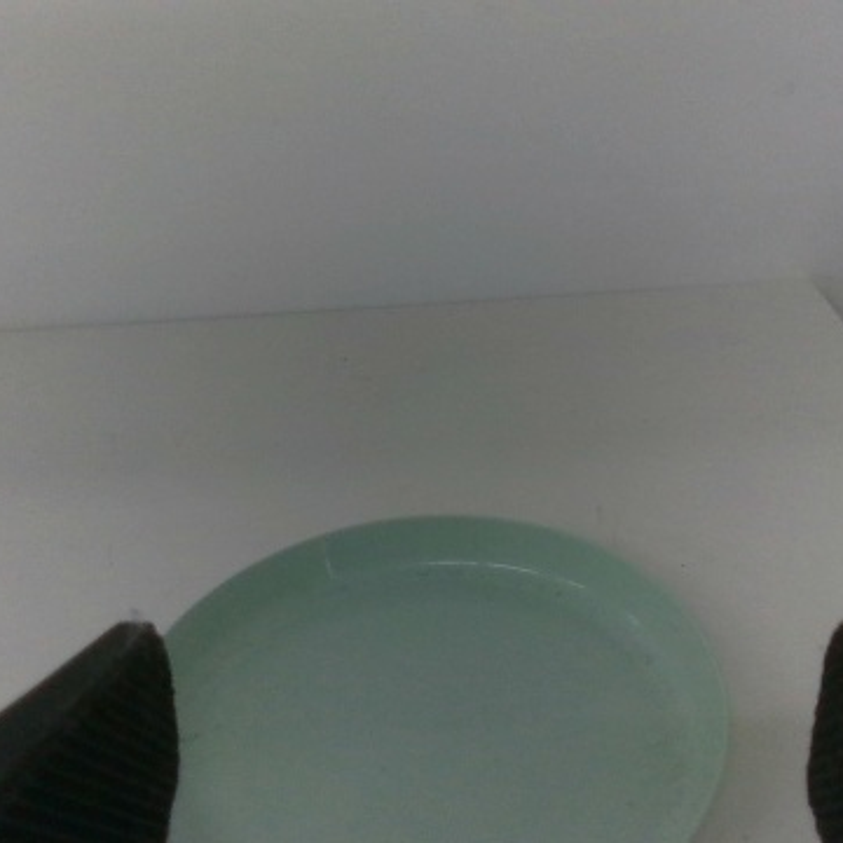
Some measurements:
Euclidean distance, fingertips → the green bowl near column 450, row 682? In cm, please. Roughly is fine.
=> 25 centimeters.
